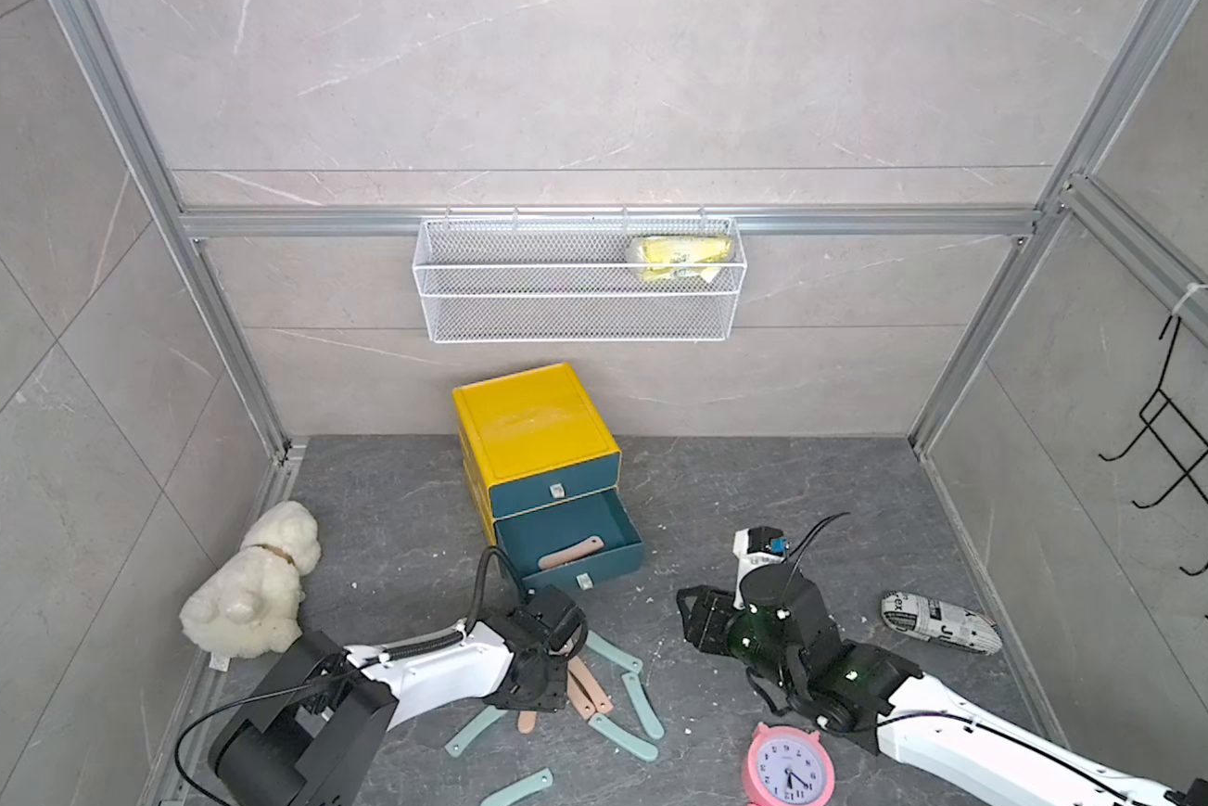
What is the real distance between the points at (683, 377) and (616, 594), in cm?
40.9
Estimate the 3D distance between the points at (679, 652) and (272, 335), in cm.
81.7
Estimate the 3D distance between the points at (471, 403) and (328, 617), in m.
0.387
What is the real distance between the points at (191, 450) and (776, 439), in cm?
97.0
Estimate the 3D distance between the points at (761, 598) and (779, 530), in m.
0.150
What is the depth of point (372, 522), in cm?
112.1
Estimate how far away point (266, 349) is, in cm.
112.5
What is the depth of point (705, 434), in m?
1.249
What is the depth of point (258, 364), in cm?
115.0
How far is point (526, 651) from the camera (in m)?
0.668
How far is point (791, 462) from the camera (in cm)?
120.1
